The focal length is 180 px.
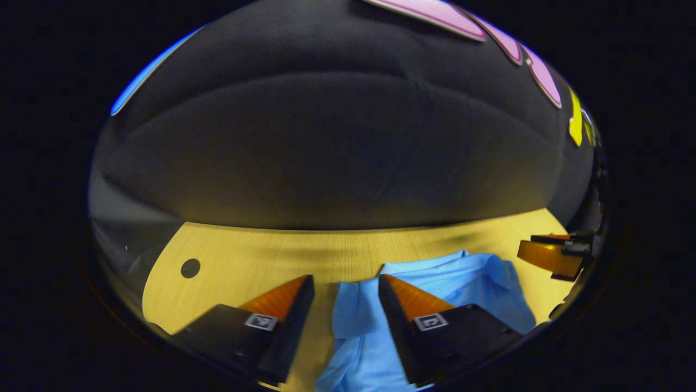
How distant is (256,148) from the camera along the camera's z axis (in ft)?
0.424

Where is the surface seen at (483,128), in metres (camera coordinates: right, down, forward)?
(0.125, -0.077, 0.117)

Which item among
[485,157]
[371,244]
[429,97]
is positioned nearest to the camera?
[429,97]

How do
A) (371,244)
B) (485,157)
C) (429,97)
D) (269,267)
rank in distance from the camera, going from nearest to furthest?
1. (429,97)
2. (485,157)
3. (269,267)
4. (371,244)

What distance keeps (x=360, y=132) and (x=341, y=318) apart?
217mm

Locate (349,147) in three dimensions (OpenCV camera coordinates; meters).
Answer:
(-0.002, -0.048, 0.137)

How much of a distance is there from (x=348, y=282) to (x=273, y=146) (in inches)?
7.72

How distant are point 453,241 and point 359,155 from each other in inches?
9.35

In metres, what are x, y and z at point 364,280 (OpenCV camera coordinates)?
(0.016, 0.117, 0.205)

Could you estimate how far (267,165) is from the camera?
0.480 ft

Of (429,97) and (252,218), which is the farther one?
(252,218)

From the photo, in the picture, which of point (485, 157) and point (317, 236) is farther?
point (317, 236)

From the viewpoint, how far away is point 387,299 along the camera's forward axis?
10.9 centimetres

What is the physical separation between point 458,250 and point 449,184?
140 millimetres

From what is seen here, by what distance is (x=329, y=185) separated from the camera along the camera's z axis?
0.177 meters

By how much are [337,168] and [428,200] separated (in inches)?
5.09

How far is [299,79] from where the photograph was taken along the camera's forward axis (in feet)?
0.281

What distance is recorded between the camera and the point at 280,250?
247 mm

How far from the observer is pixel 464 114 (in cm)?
10.9

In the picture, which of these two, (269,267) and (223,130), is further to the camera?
(269,267)

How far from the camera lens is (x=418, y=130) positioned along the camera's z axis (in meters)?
0.125

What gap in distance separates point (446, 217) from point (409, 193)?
0.397 feet

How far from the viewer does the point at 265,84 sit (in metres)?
0.083
